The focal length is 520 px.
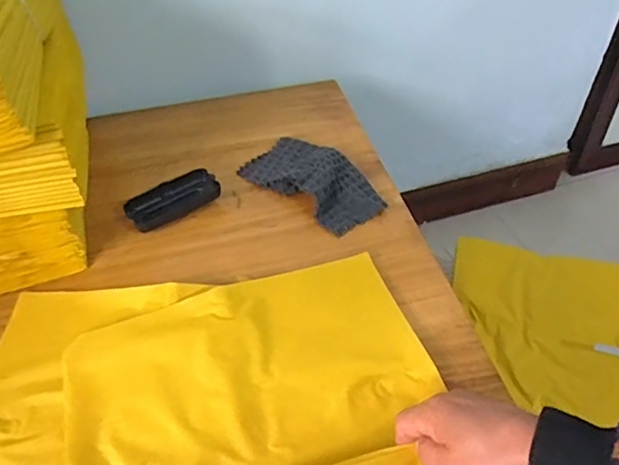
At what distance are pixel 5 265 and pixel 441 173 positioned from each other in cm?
91.4

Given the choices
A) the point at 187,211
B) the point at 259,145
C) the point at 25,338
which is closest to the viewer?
the point at 25,338

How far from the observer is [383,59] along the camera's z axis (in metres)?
1.137

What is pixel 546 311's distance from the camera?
827 mm

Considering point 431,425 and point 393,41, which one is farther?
point 393,41

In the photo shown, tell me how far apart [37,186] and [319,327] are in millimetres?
306

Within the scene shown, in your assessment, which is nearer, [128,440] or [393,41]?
[128,440]

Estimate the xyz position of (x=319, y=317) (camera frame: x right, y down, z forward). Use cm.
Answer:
(1.0, 8.3, 51.3)

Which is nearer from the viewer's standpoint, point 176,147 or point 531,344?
point 176,147

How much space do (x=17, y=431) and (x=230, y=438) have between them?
188mm

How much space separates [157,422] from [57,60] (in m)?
0.411

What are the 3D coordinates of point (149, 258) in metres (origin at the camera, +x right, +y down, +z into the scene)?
(-0.180, 0.029, 0.589)

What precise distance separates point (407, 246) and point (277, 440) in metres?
0.256

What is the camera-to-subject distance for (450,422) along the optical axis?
361 millimetres

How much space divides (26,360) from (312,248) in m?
0.309

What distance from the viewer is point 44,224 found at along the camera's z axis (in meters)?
0.534

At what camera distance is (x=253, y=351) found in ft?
1.578

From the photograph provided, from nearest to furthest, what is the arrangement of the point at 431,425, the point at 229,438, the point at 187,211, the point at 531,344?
the point at 431,425
the point at 229,438
the point at 187,211
the point at 531,344

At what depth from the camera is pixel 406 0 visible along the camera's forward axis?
42.10 inches

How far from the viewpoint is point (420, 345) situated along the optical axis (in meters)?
0.486

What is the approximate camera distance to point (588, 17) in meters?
0.981

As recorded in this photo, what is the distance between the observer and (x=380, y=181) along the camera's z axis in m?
0.666

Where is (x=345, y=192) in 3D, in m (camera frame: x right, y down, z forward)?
(0.043, -0.049, 0.632)
